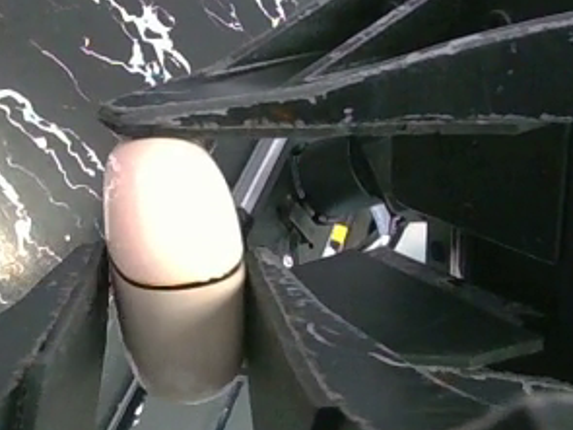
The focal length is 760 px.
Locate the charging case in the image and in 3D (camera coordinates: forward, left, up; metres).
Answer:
[175,253], at (0.120, 0.018, -0.006)

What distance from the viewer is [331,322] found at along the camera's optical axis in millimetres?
104

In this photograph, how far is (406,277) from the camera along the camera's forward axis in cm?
18.3

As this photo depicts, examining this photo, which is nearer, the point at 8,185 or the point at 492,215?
the point at 492,215

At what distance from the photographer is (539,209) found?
0.541 feet

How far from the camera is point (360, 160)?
0.560 metres

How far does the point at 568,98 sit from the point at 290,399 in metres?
0.077

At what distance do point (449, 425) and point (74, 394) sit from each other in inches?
2.19

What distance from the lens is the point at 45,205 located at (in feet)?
1.426

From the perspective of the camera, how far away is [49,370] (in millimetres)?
83

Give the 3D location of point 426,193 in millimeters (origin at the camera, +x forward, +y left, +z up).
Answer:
(191, -33, 5)

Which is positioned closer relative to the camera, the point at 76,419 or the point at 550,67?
the point at 76,419

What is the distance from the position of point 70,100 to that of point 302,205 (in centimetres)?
20.7

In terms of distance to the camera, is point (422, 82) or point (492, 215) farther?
point (492, 215)

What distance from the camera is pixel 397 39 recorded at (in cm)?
15.8

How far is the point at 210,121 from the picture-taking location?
138 millimetres

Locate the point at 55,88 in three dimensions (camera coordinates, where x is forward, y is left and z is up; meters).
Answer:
(0.461, 0.146, 0.080)
